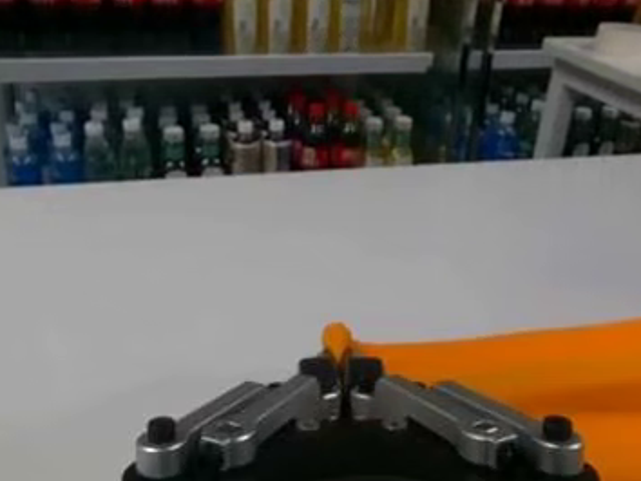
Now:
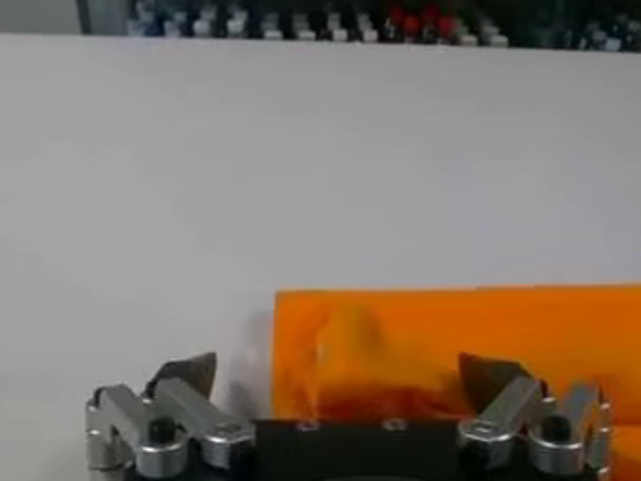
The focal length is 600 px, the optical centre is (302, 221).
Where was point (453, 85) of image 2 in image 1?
[431, 219]
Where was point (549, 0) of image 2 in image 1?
[448, 80]
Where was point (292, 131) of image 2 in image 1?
[273, 312]
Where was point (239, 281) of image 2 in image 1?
out of view
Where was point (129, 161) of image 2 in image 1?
[71, 398]
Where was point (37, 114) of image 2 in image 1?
out of view
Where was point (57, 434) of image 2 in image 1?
out of view
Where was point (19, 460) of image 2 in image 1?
out of view
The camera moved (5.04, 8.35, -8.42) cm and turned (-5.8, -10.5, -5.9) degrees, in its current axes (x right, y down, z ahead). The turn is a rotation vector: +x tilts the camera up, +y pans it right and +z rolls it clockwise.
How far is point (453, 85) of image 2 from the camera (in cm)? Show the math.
In image 1: (431, 219)
Lens distortion: small
Without the rotation = (431, 219) rotated by (5.8, 10.5, 5.9) degrees = (556, 176)
Shift in x = 556 - 453 = 103 px
Pixels from centre = 556 - 302 = 254 px
Depth = (focal length × move right - pixels from centre × move ahead) / shift = (600 × 5.04 - 254 × (-8.42)) / 103 = (3024 - (-2138.68)) / 103 = 5162.68 / 103 = 50.1 cm
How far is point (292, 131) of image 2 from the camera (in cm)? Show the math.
In image 1: (273, 312)
Lens distortion: small
Without the rotation = (273, 312) rotated by (5.8, 10.5, 5.9) degrees = (377, 253)
Shift in y = 253 - 131 = 122 px
Pixels from centre = 253 - 221 = 32 px
Depth = (focal length × move down - pixels from centre × move ahead) / shift = (600 × 8.35 - 32 × (-8.42)) / 122 = (5010 - (-269.44)) / 122 = 5279.44 / 122 = 43.3 cm
